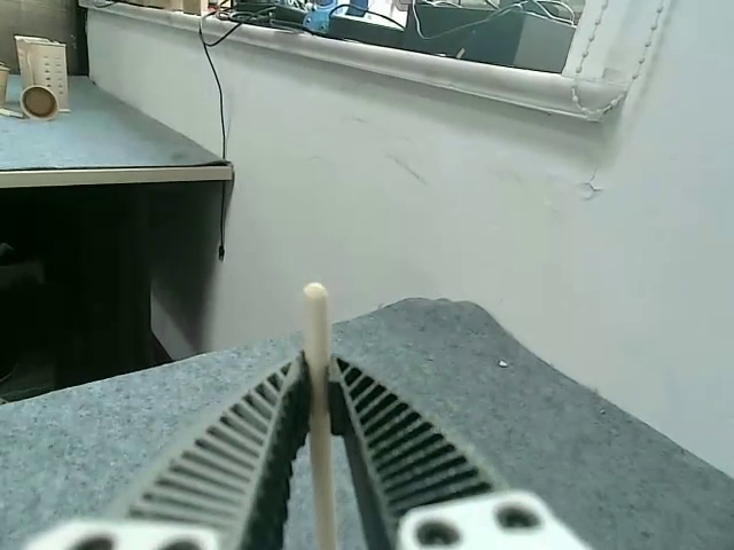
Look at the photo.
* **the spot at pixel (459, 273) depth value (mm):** 602
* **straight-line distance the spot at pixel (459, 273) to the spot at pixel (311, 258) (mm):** 301
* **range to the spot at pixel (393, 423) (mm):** 99
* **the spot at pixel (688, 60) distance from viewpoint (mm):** 403
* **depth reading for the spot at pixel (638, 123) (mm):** 438
